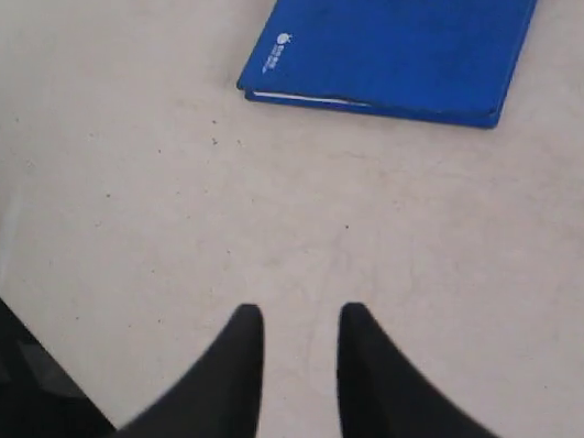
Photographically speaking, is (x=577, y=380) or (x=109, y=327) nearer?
(x=577, y=380)

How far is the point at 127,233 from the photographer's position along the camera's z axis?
1.327 ft

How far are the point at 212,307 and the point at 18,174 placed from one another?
0.864 ft

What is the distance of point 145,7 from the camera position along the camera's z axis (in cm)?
52.7

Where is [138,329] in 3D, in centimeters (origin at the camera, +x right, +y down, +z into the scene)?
(-10.1, 7.2, 36.2)

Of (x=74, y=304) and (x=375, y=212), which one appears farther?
(x=74, y=304)

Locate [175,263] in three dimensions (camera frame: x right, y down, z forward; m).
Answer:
(-0.079, 0.030, 0.373)

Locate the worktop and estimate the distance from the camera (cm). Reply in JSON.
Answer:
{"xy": [481, 264], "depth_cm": 28.6}

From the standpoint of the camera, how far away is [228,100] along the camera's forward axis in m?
0.423

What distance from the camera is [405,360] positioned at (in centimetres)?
9.4

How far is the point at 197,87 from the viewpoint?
445 mm

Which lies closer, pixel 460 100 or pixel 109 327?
pixel 460 100

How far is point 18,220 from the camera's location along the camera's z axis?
464 millimetres

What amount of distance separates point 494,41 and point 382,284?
16.4 cm

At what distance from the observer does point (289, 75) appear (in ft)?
1.260

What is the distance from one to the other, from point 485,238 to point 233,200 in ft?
0.555

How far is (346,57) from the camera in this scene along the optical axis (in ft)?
1.209

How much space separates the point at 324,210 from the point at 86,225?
20.0cm
